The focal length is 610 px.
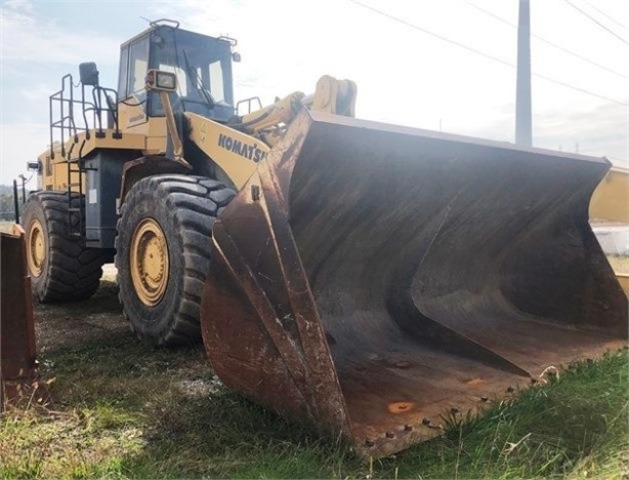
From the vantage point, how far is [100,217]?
604 centimetres

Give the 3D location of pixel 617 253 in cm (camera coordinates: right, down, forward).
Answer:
(682, 31, 1372)

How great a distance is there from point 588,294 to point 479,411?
1.96 m

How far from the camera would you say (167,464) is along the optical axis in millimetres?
2666

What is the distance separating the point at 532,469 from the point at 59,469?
1.99 metres

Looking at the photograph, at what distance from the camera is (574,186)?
14.9 feet

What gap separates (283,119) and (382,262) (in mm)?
1632

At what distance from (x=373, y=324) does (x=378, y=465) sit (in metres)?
1.34

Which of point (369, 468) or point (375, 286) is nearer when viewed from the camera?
point (369, 468)

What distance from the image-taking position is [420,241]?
393 cm

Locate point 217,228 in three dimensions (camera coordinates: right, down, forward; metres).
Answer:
(-0.49, -0.06, 3.09)

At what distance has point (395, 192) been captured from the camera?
362 cm

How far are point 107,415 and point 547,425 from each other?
2.23m

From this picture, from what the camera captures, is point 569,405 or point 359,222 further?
point 359,222

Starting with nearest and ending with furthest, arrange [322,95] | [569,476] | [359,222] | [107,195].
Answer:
[569,476] → [359,222] → [322,95] → [107,195]

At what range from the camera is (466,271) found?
4523 millimetres

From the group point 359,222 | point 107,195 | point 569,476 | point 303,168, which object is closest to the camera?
point 569,476

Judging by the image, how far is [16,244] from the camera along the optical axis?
11.6ft

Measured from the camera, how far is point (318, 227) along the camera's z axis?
11.4ft

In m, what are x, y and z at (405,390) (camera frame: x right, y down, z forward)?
(0.47, 0.78, 3.16)

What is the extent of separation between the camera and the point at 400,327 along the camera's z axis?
12.8 feet

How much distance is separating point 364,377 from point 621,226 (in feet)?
47.6

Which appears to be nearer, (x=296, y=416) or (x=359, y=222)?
(x=296, y=416)
